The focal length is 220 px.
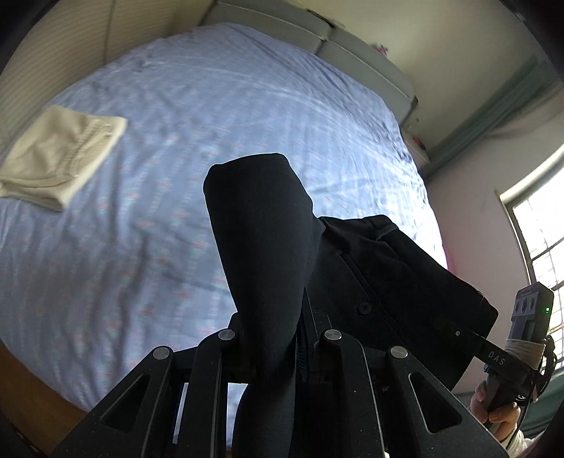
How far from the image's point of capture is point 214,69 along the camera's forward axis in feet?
2.035

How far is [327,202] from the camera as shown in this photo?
21.14 inches

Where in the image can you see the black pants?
(261, 254)

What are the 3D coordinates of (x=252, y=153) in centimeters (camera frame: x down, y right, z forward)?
(-20.2, -6.5, 49.6)

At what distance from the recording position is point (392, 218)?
66.4 centimetres

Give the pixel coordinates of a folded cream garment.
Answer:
(59,155)

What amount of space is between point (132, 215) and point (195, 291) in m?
0.175

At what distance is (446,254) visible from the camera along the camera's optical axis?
1.446m

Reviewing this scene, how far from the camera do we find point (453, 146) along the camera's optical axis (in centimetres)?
143.2

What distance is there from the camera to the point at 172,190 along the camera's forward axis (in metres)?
0.368

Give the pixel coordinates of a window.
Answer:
[539,240]

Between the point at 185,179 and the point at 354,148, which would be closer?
the point at 185,179

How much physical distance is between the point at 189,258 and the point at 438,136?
8.373 feet

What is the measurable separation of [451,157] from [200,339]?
2.310m

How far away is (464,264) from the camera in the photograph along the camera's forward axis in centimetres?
123.6

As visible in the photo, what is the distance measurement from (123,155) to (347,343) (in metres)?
0.493

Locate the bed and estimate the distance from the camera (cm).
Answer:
(176,140), 41.5 cm

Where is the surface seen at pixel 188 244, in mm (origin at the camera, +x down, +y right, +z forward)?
(13, -154, 344)

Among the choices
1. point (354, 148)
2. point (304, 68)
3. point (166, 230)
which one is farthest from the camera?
point (304, 68)

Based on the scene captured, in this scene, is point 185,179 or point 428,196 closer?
point 185,179

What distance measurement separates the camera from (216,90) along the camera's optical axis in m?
0.558
